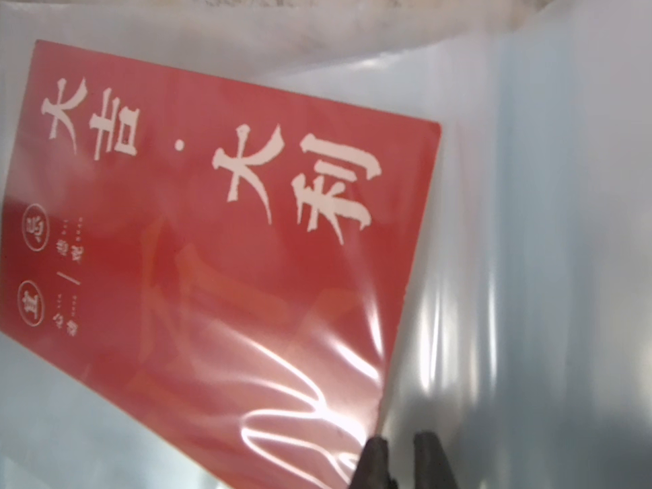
Which is more close to camera, pixel x=226, y=120 or pixel x=120, y=352?
Pixel x=226, y=120

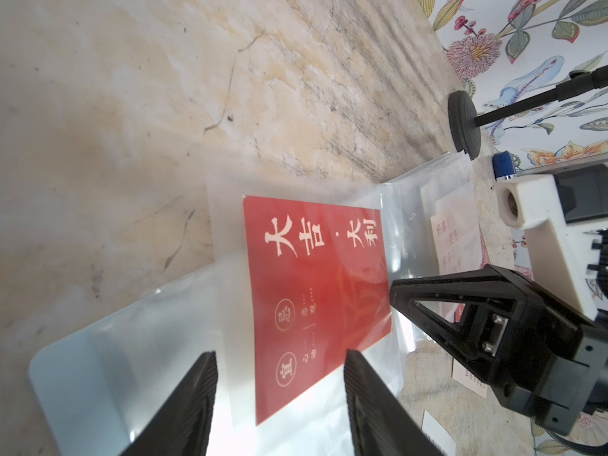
Which is more close to camera, pixel x=499, y=249 or pixel x=73, y=390?
Pixel x=73, y=390

